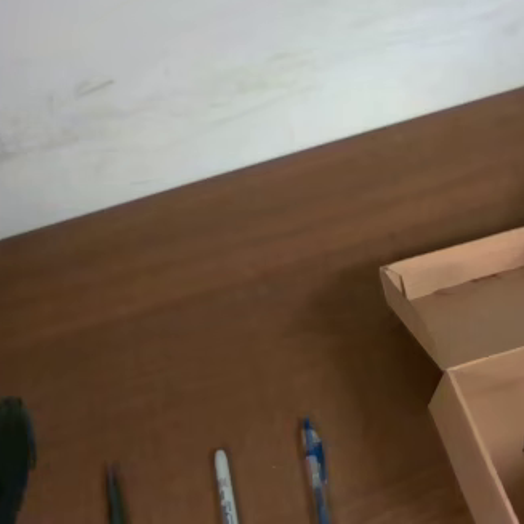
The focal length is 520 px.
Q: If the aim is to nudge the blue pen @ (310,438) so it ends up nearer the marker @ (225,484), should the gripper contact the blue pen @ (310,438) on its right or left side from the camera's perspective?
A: right
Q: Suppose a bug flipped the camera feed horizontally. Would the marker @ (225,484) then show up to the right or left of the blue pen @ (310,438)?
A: right
